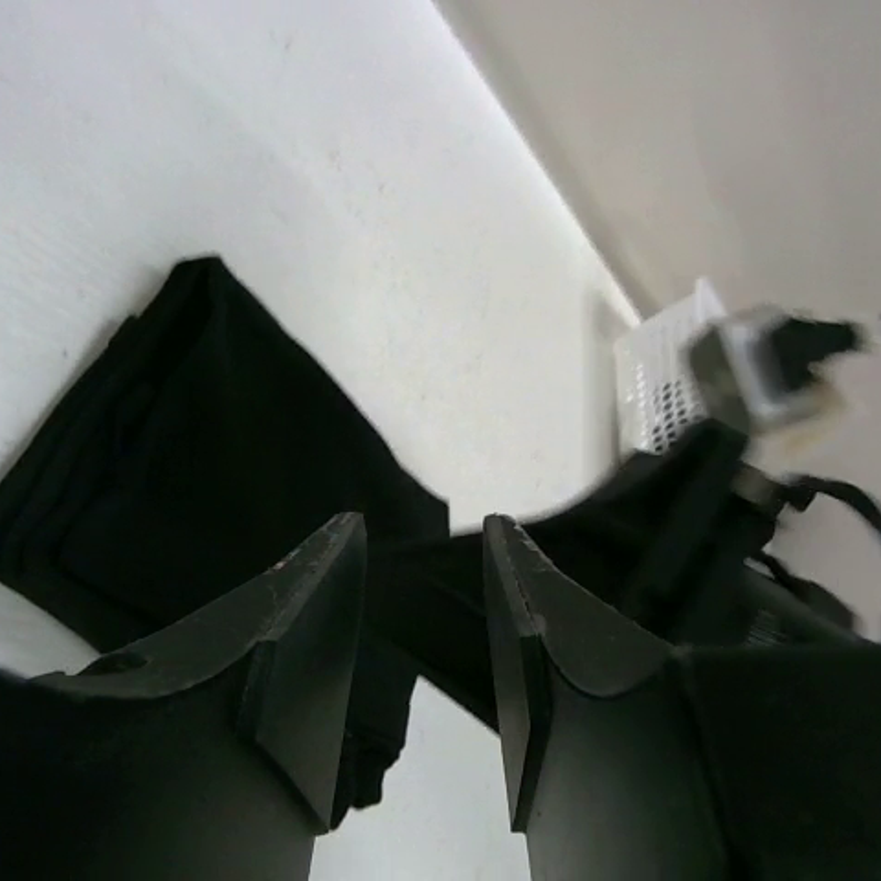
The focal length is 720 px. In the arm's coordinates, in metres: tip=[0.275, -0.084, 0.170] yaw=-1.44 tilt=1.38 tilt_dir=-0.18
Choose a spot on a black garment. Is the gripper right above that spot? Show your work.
Black garment: pixel (206, 445)
Spot straight below the gripper: (27, 585)
Offset right in the picture ≈ 0.055 m
Offset up in the picture ≈ 0.061 m
Picture right, in the arm's axes = (cos(yaw), sin(yaw)) = (cos(-1.44), sin(-1.44)) = (0.130, -0.991)
Picture up, in the arm's axes = (-sin(yaw), cos(yaw)) = (0.991, 0.130)
Move = offset right × picture right + offset up × picture up = 0.055 × (0.130, -0.991) + 0.061 × (0.991, 0.130) = (0.068, -0.047) m
Goal = tip + move = (0.275, -0.084) + (0.068, -0.047) = (0.343, -0.131) m
Length of the move = √(0.068² + (-0.047)²) = 0.083 m
Lined up (within 0.02 m)? 0.083 ≥ 0.02, so no
